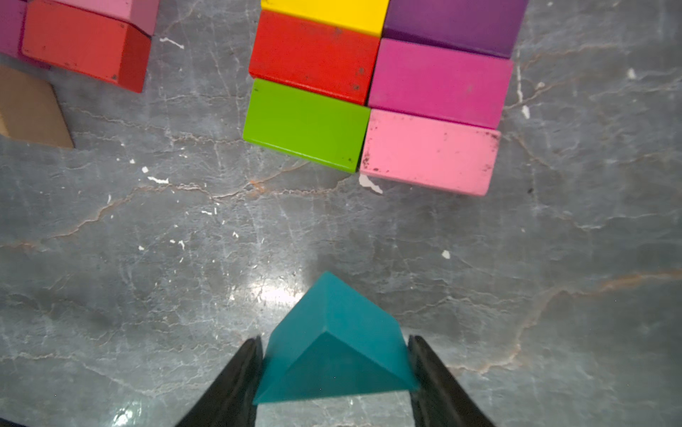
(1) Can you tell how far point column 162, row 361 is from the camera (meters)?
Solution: about 0.152 meters
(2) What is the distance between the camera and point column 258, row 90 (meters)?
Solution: about 0.119 meters
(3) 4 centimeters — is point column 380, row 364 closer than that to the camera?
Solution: no
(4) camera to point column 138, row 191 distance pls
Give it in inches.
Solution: about 5.7 inches
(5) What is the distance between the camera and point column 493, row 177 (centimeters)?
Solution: about 12.4 centimeters
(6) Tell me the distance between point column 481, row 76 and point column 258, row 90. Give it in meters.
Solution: about 0.106 meters
